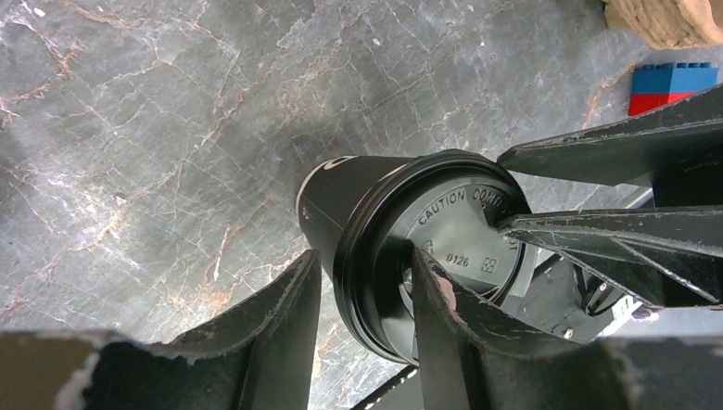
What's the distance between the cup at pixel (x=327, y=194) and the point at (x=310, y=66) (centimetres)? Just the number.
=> 8.7
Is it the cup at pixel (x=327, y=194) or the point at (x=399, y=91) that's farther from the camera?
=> point at (x=399, y=91)
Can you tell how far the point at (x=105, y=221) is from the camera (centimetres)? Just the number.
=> 20.8
